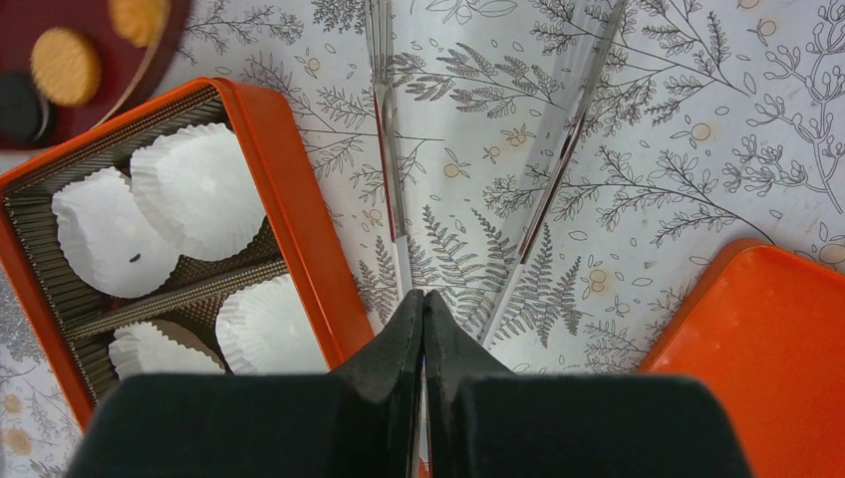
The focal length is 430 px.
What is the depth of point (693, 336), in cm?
24.6
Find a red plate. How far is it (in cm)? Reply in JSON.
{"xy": [133, 65], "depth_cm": 28.1}
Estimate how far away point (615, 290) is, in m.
0.25
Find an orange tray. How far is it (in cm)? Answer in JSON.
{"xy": [75, 314], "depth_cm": 30.6}
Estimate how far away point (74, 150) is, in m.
0.26
